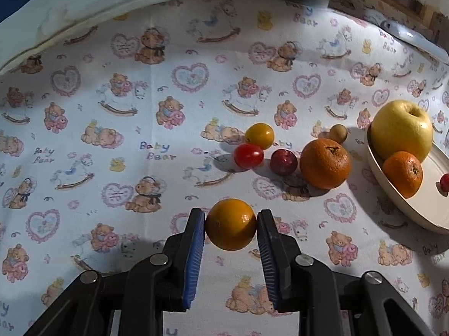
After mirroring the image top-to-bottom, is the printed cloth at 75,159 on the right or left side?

left

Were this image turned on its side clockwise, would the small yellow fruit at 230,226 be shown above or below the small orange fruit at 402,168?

above

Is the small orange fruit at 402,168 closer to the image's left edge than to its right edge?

no

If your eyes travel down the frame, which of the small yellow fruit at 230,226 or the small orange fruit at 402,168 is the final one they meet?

the small yellow fruit

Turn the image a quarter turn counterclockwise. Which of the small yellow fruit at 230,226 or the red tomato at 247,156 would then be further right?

the small yellow fruit

